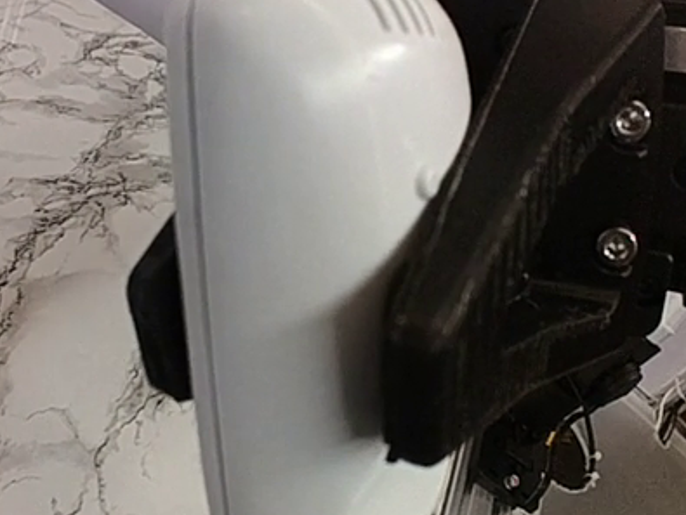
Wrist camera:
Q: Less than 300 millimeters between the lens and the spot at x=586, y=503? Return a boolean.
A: false
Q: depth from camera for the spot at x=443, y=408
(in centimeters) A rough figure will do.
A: Somewhere near 5 centimeters.
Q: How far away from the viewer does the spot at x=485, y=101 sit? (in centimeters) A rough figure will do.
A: The camera is 6 centimeters from the spot at x=485, y=101.
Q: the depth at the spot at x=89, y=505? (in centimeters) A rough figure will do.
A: Approximately 25 centimeters.
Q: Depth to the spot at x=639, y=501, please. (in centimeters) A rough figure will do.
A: Close to 51 centimeters.
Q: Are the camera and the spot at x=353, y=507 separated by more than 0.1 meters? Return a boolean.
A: false
